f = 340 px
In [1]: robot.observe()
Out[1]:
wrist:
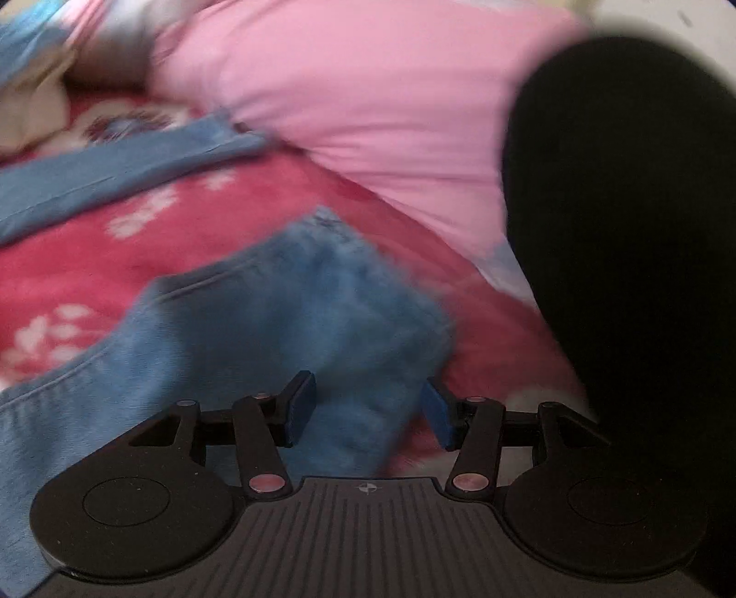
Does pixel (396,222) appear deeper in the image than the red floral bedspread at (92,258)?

Yes

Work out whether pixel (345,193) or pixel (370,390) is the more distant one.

Pixel (345,193)

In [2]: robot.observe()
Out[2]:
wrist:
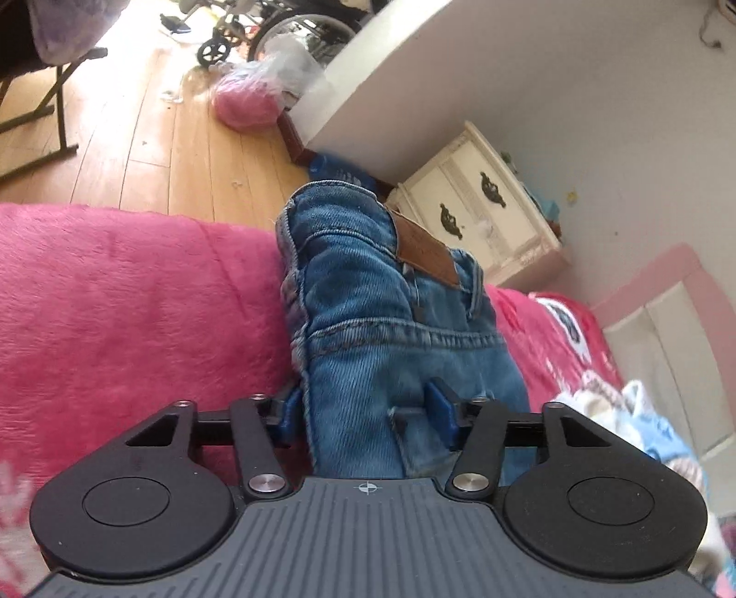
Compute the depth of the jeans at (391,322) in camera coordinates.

5.0in

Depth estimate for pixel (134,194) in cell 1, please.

7.6in

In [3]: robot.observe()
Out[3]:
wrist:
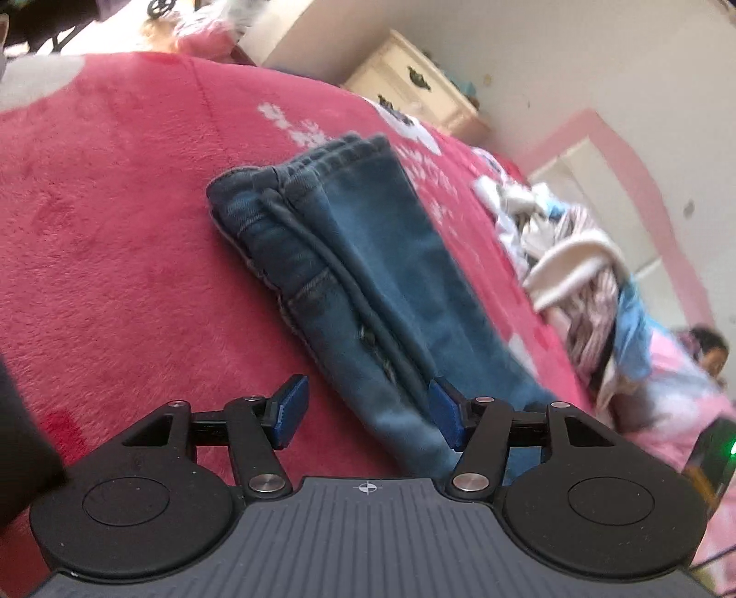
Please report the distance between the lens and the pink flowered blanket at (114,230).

5.0in

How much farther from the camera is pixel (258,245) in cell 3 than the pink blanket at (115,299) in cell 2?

1.5in

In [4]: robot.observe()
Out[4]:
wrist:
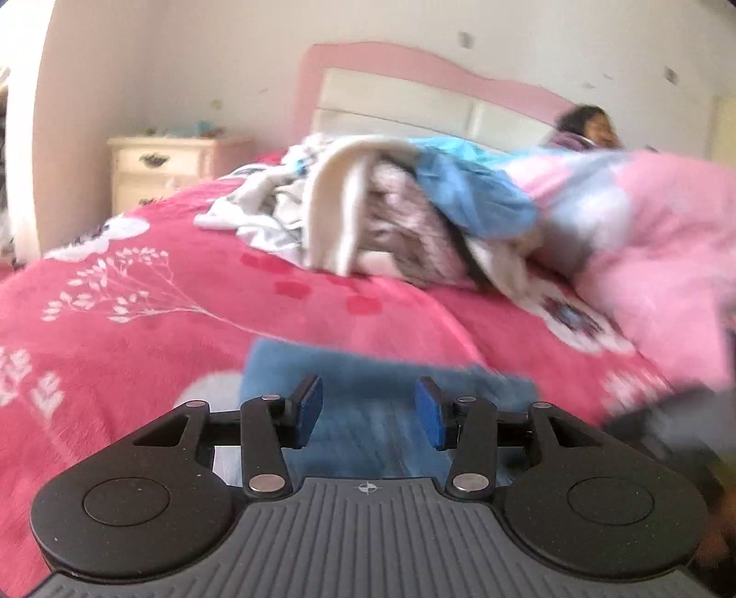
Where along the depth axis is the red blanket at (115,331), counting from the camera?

10.0in

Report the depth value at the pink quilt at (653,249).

16.7in

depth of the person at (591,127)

37.4in

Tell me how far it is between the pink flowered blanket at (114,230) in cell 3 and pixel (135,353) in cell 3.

2.4in

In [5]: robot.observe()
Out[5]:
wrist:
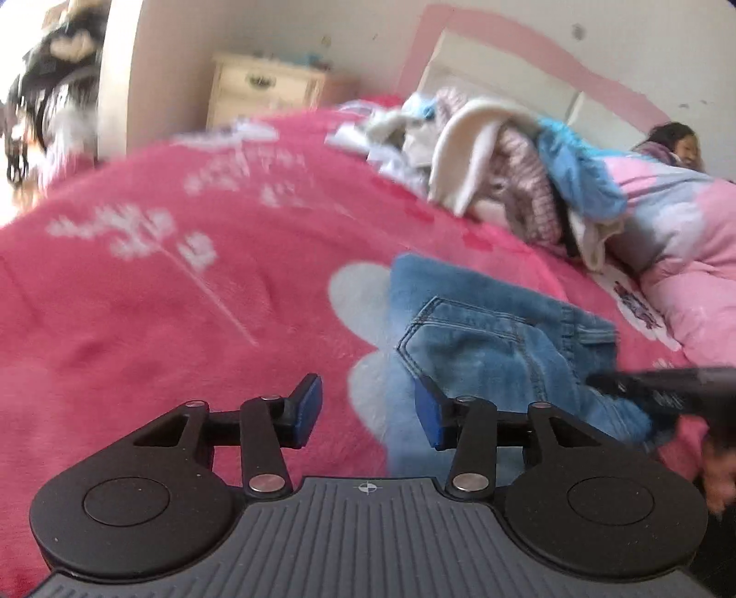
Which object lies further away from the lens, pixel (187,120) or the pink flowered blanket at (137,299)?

Pixel (187,120)

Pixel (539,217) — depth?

18.1in

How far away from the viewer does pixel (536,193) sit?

17.3in

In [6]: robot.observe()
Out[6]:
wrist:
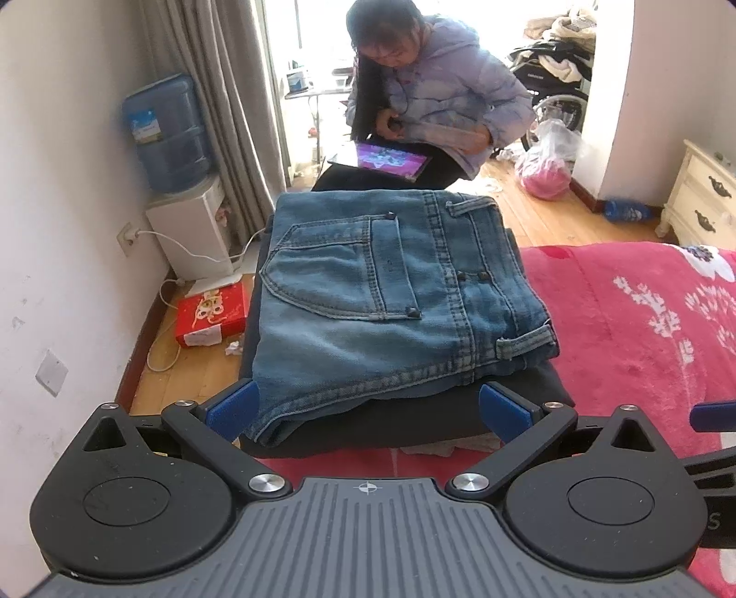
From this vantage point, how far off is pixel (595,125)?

47.3in

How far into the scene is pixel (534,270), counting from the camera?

17.7in

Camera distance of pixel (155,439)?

3.0in

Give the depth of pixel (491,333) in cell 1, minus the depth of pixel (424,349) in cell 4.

-5.2in

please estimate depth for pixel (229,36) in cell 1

10.0in

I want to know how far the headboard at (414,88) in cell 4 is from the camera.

46.3in

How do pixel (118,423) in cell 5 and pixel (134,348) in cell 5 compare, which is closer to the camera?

Pixel (118,423) in cell 5

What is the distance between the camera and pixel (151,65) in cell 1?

13.1in

